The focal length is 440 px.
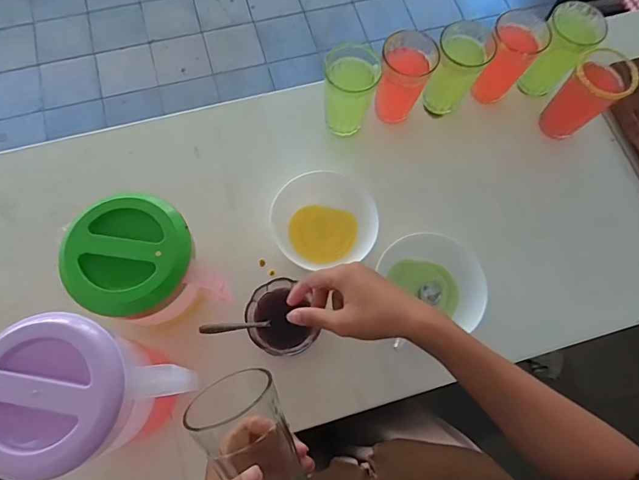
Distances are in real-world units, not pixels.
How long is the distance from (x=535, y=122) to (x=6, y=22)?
2.068 meters

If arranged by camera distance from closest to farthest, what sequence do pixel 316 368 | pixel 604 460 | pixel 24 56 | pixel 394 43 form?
pixel 604 460, pixel 316 368, pixel 394 43, pixel 24 56

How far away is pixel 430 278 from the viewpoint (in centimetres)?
62.0

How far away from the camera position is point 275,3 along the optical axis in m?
1.833

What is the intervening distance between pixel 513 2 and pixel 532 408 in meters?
2.162

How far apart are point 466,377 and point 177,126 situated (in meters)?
0.559

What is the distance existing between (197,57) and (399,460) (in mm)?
1687

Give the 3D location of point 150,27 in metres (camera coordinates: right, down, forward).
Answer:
(-0.693, -0.869, 1.766)

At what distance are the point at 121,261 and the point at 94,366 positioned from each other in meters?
0.140

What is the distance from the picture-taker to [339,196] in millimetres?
640

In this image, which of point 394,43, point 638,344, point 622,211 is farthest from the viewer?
point 638,344

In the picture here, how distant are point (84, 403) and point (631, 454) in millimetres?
423

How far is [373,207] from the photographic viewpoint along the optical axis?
613 millimetres

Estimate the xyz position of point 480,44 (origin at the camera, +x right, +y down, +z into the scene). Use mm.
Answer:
(234, -284, 646)

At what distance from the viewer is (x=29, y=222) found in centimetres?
62.5

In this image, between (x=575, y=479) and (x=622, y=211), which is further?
(x=622, y=211)

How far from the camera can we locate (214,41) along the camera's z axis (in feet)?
5.774

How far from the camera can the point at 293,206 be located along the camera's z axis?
2.152 feet

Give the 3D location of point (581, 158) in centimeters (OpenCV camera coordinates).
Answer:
(42.8, -13.3, 73.3)

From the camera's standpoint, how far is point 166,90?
1.685 meters

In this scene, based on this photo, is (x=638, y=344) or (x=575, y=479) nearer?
(x=575, y=479)

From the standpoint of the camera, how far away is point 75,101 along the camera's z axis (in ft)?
5.305
